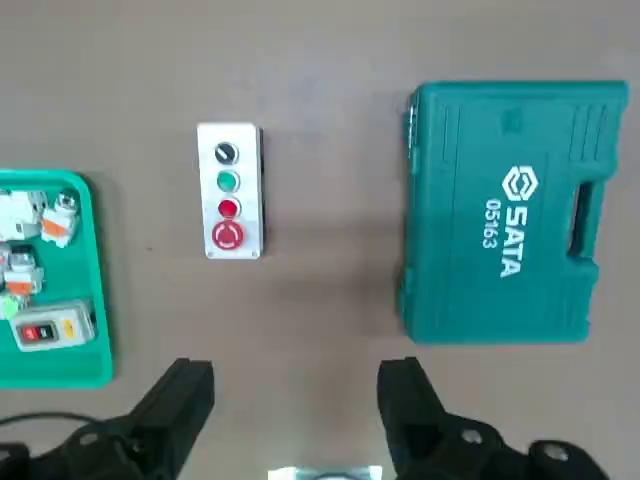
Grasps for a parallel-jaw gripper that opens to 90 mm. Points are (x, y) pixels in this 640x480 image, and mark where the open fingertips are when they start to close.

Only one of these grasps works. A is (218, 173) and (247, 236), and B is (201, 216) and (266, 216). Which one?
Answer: B

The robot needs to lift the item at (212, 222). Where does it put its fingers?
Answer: [[198, 191], [268, 191]]

